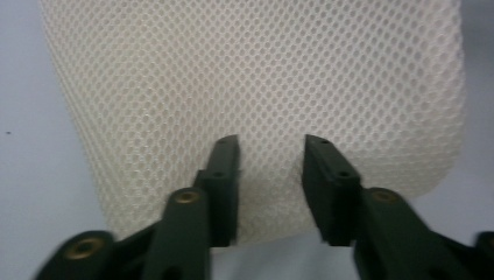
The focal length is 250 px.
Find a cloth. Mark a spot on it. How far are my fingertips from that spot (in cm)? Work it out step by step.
Where the fingertips would meet: at (268, 156), depth ~ 11.4 cm
Cloth: at (251, 70), depth ~ 10.6 cm
Ahead = object depth - fingertip depth = 10.6 - 11.4 = -0.8 cm
Right of the fingertips ~ -0.8 cm
Down from the fingertips ~ -3.6 cm
Distance = sqrt(ahead**2 + right**2 + down**2) = sqrt((-0.8)**2 + (-0.8)**2 + (-3.6)**2) = 3.8 cm
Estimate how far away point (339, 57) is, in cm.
10.0
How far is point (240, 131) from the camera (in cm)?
10.1
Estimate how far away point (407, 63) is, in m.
0.093
